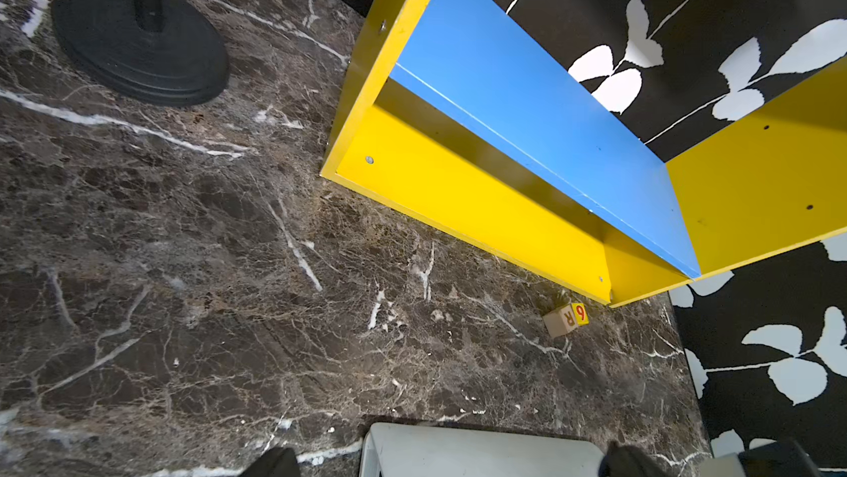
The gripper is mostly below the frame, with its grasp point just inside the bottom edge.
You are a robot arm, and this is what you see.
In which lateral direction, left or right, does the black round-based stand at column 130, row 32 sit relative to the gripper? Left
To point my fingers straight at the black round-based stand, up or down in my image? Up
